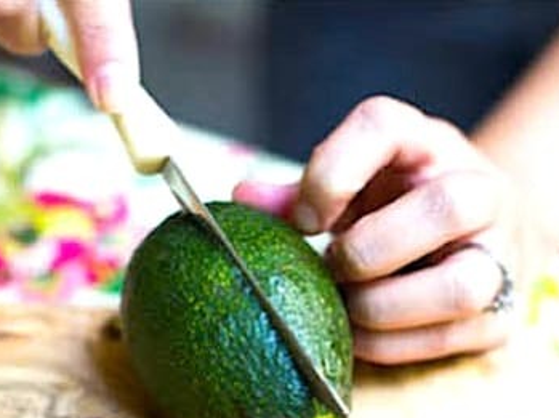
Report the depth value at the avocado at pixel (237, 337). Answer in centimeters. The avocado at pixel (237, 337) sits about 63.4 cm away.
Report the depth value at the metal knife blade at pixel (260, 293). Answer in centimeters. The metal knife blade at pixel (260, 293) sits about 63.5 cm away.
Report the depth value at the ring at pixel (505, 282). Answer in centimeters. The ring at pixel (505, 282) sits about 69.6 cm away.
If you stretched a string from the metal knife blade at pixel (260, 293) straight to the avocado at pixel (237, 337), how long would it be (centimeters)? Looks like 1.5 cm.
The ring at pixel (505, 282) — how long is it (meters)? Estimated 0.024 m.
